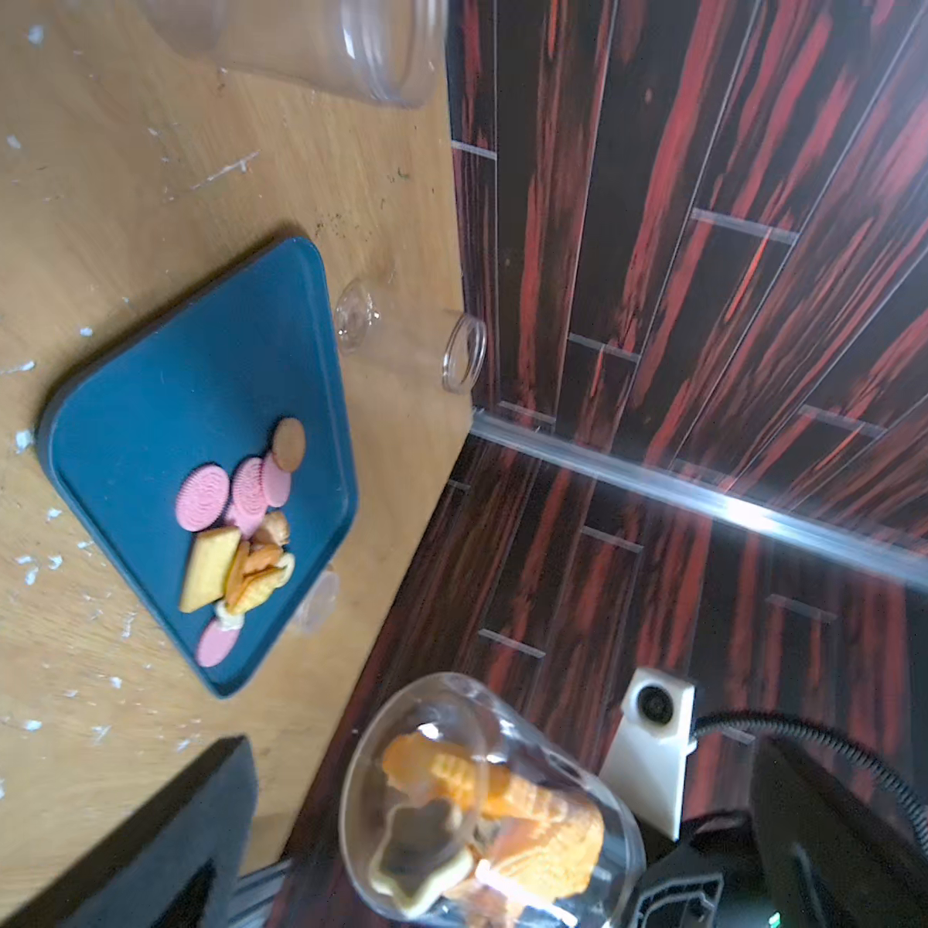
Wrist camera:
Is the tray seen at (184, 397) leftward or rightward of the gripper? left
if the hand moves 60 cm straight ahead, does it still fall short of the tray seen at (184, 397)
Return a boolean. false
